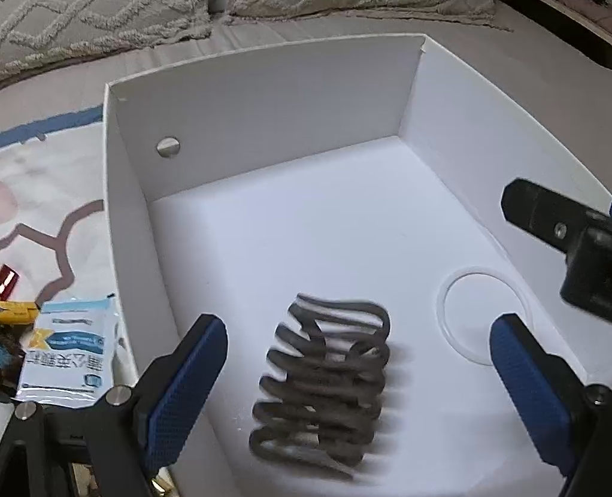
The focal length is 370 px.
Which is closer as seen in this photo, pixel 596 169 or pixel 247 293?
pixel 247 293

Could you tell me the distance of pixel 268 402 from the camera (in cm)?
17.9

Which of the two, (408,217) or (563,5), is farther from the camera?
(563,5)

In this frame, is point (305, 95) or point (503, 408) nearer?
point (503, 408)

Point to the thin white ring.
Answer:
(484, 309)

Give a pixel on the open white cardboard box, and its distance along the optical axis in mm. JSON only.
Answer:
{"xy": [263, 96], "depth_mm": 263}

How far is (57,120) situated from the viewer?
33.1 cm

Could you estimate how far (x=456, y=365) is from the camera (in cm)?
22.7

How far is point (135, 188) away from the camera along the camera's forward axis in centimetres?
24.5

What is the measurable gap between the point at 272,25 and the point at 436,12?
377mm

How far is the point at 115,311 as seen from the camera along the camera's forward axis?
0.237m

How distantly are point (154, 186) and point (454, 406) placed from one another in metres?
0.278

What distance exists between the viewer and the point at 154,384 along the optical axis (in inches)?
3.08

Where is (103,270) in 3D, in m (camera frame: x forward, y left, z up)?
(0.255, 0.157, -0.019)

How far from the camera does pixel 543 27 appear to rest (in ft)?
2.476

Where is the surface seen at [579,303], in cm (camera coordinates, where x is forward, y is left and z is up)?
(7.4, -6.9, -1.6)

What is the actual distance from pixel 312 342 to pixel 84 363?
14.6 centimetres

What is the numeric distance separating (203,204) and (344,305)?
15.9cm

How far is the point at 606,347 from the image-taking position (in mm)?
196
